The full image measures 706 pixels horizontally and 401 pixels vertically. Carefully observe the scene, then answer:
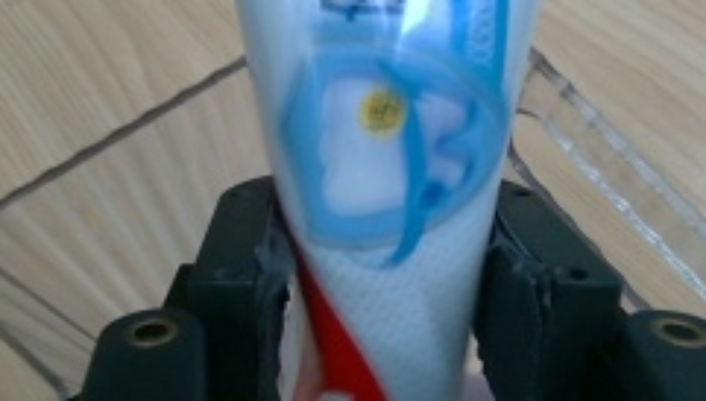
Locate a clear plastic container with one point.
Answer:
(62,177)

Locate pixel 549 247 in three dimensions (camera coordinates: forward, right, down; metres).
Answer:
(0.080, 0.024, 0.006)

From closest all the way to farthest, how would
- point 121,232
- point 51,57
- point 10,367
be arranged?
point 10,367 → point 121,232 → point 51,57

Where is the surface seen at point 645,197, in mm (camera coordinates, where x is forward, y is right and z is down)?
(220, 98, -1)

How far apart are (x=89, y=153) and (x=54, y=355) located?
0.07 m

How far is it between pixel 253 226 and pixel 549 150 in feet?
0.55

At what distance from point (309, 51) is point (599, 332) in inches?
1.78

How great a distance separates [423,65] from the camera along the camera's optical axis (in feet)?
0.23

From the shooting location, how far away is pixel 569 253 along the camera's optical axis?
7.9 cm

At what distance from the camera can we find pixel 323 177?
0.241 ft

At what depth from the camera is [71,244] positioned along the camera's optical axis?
207mm

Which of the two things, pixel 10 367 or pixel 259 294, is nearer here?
pixel 259 294

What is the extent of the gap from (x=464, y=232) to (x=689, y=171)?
7.06 inches

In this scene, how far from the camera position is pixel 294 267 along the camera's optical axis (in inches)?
3.21

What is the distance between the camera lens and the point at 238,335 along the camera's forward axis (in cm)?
7.2

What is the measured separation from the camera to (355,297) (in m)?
0.08

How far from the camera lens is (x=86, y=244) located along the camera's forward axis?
0.679ft

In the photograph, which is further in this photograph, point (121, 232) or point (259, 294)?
point (121, 232)
